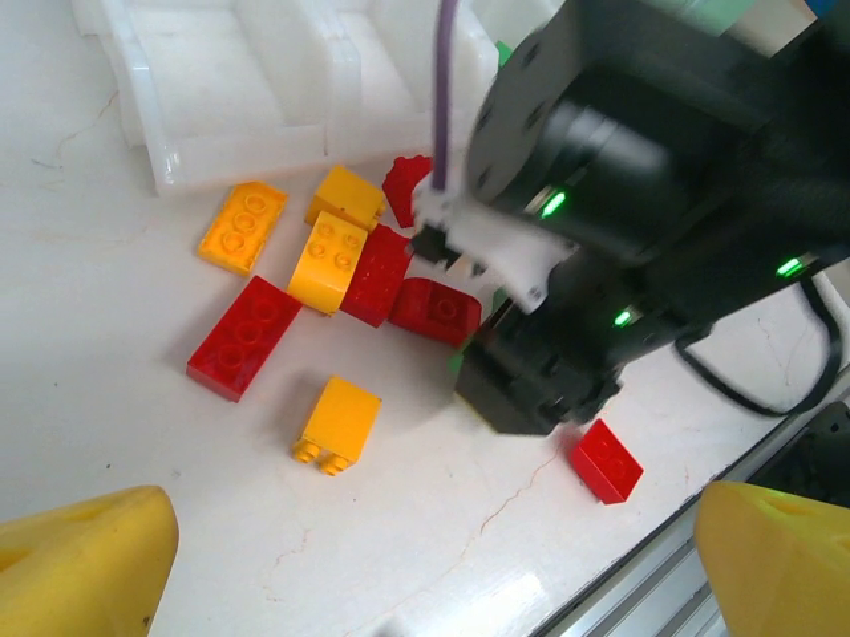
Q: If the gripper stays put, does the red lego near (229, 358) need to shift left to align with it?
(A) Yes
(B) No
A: B
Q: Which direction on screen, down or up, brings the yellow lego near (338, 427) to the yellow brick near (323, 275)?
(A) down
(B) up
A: B
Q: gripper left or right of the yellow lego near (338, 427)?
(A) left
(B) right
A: B
